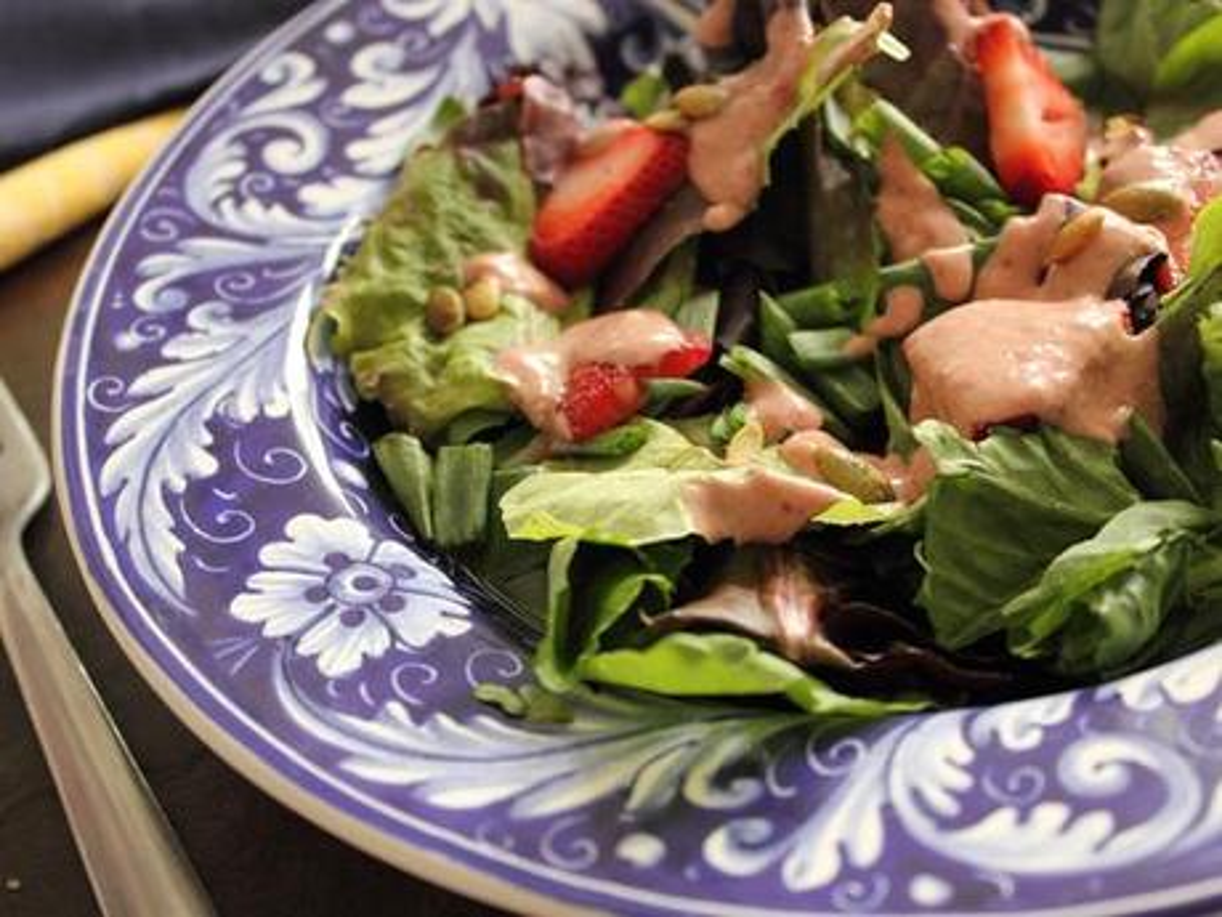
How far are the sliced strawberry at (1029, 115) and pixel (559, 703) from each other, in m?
It's about 0.154 m.
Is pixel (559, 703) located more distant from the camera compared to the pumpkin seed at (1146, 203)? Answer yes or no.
No.
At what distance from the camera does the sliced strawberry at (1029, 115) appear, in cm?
50.7 cm, roughly.
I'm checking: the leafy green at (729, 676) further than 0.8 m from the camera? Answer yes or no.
No.
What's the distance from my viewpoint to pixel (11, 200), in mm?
Its depth is about 601 mm.
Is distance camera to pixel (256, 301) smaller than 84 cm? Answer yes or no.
Yes.
